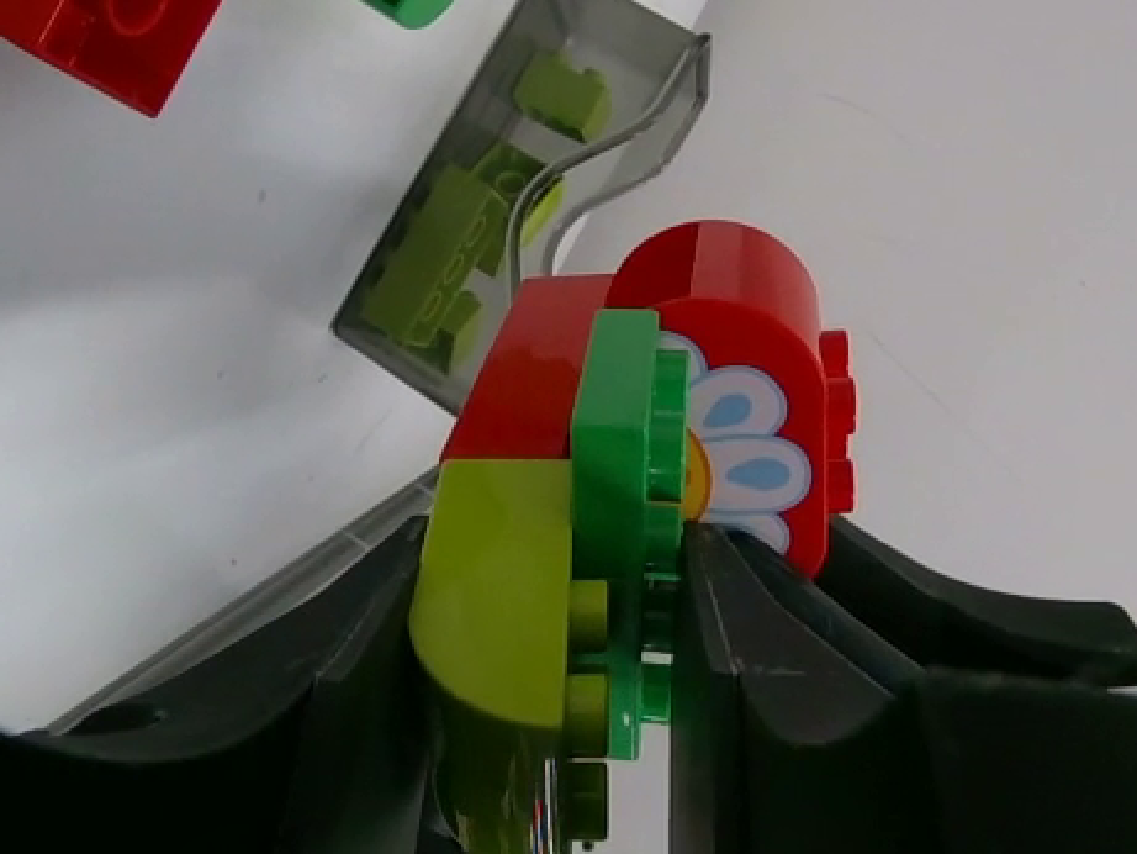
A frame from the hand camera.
Distance to the camera of the yellow-green curved lego seen at 499,620, compared with the green lego seen at 563,97: closer.
The vertical direction in the picture that takes the yellow-green curved lego seen at 499,620 to the green lego seen at 563,97 is up.
